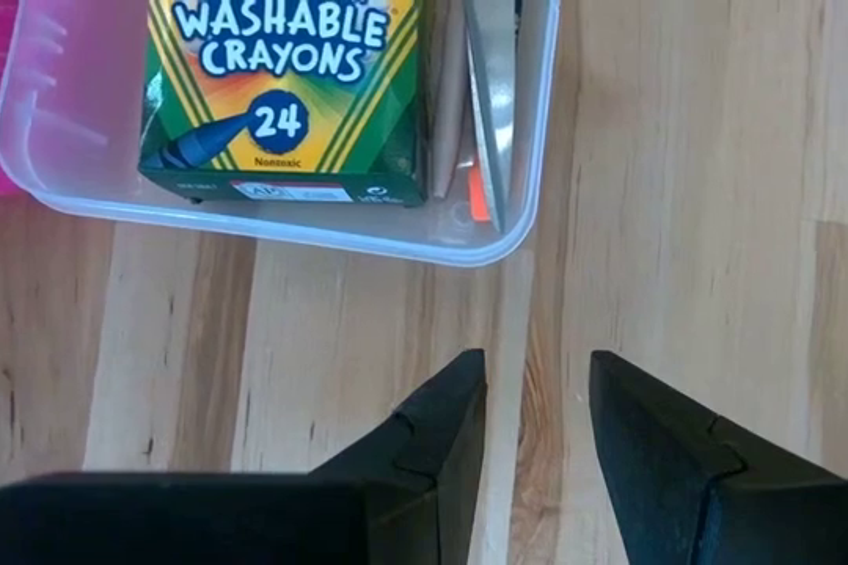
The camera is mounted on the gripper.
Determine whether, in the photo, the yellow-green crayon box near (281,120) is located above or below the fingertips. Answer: Above
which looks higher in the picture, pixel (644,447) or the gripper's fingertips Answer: The gripper's fingertips
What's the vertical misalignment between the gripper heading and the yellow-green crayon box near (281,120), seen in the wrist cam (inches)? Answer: 2.0 inches up
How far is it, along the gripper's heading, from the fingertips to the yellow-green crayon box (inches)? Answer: Around 1.5 inches
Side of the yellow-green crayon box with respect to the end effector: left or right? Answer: Left
